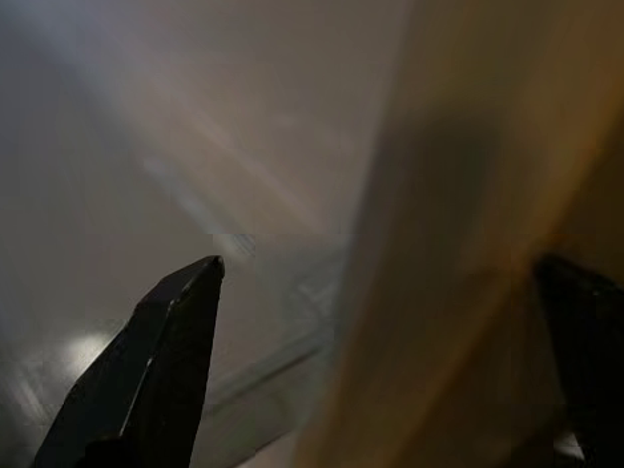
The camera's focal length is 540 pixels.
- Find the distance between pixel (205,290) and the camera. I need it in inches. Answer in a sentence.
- I'd estimate 3.9 in.
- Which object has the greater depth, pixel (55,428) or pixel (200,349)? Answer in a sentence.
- Pixel (200,349) sits farther back.
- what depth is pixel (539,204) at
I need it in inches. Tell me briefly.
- Approximately 3.6 in.
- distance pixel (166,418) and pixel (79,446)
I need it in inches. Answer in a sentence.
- My estimate is 0.6 in.
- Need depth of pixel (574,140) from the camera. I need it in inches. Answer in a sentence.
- I'd estimate 3.3 in.
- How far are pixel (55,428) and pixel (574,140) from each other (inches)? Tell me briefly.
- Close to 3.4 in.
